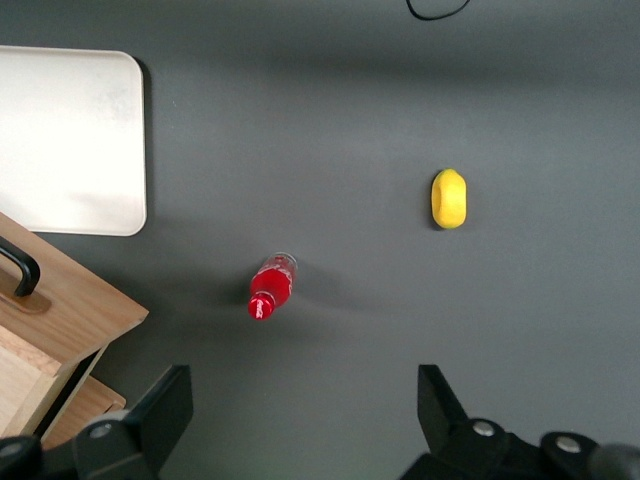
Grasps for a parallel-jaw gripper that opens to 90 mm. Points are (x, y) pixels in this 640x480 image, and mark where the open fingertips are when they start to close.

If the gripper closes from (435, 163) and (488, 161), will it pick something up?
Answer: No

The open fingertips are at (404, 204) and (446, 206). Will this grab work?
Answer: No

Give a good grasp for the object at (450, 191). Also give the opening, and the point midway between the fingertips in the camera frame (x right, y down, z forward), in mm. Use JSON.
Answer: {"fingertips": [[441, 228], [451, 167]], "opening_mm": 90, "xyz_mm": [178, -61, 564]}

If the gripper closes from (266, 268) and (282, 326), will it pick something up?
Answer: Yes

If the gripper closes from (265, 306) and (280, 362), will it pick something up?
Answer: No

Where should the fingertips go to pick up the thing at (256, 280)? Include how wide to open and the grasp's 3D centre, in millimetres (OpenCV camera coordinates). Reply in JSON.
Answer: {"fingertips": [[234, 288], [295, 292]], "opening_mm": 71, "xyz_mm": [-70, 59, 449]}

